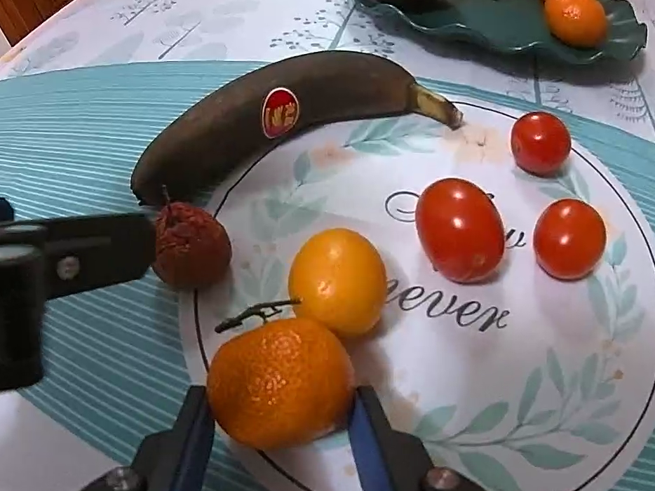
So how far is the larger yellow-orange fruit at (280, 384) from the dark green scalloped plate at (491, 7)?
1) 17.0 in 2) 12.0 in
2

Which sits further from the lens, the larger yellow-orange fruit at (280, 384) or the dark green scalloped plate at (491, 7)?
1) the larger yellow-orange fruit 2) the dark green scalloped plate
2

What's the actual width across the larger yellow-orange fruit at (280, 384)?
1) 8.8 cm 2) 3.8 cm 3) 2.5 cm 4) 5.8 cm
2

